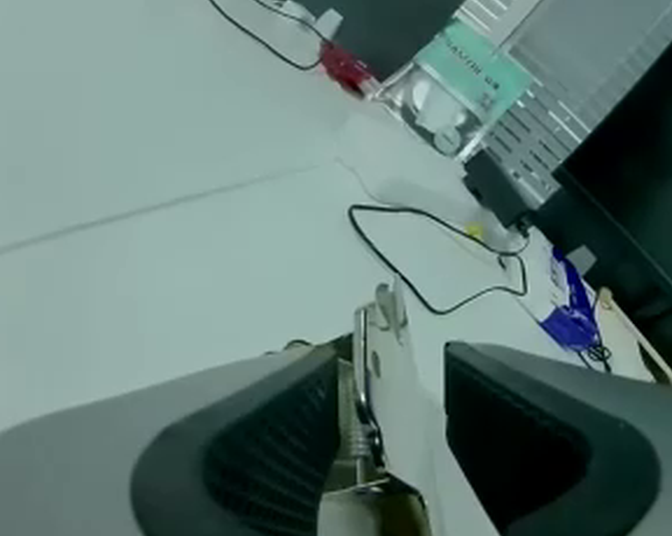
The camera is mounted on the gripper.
<question>distance between the point at (157, 269) and the point at (262, 334), in centimeters? Tell me briefly.</question>
<answer>Close to 4.6 cm.</answer>
<question>Determine the distance from the point at (645, 234) to the point at (467, 217). Use centimeters. Tell me briefly.</question>
<answer>Straight line: 21.9 cm.</answer>
<question>Straight-line distance, the point at (498, 227) to the point at (509, 234), in centimeters? Tell me briefly.</question>
<answer>roughly 1.4 cm</answer>
<question>depth from camera for the point at (467, 217)
Use centimeters. Tell me briefly.</question>
<answer>32.5 cm, roughly.</answer>
<question>I want to know how far the point at (645, 234) is from the camera. Use centimeters. Answer in a sentence.</question>
<answer>It's roughly 30.7 cm from the lens.</answer>
<question>Could you check which is nearer to the camera, the point at (157, 269) or the point at (509, 234)? Answer in a sentence.</question>
<answer>The nearer one is the point at (157, 269).</answer>
<question>camera to the point at (262, 334) longer than camera to the point at (498, 227)? Answer yes or no.</question>
<answer>No</answer>
<question>Please report the distance between the lens and the point at (565, 325). Use centimeters. Answer in a sentence.</question>
<answer>The depth is 28.3 cm.</answer>
